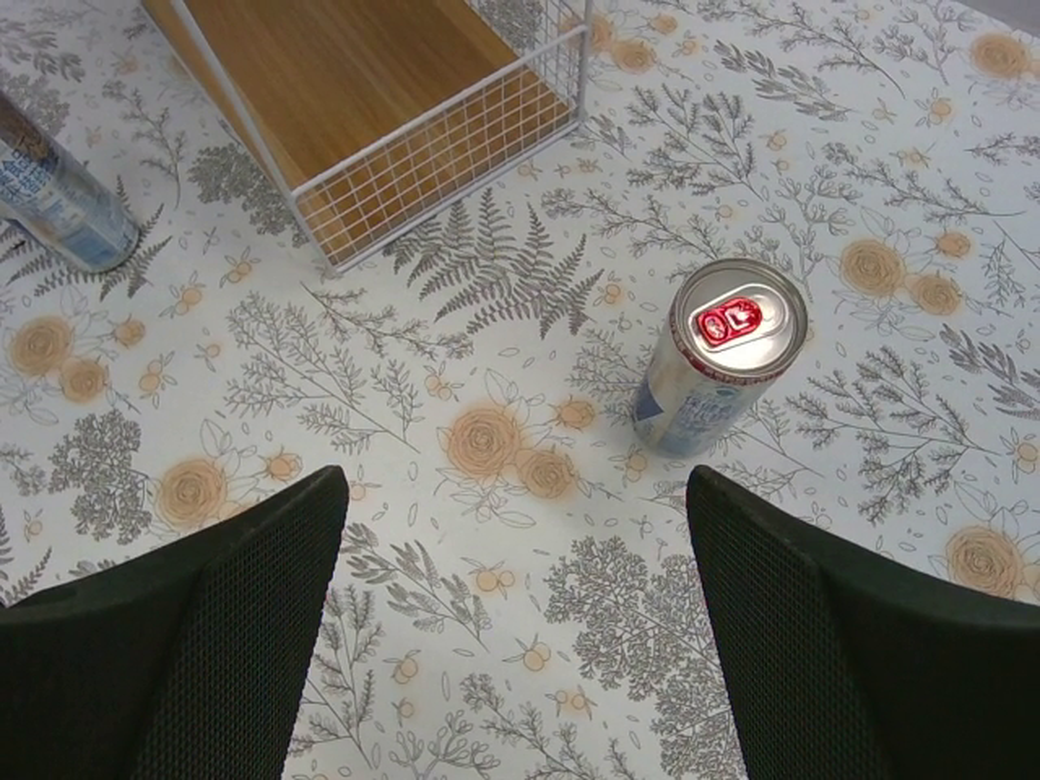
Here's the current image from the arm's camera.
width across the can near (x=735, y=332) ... 5.0 cm
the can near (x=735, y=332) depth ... 24.4 cm
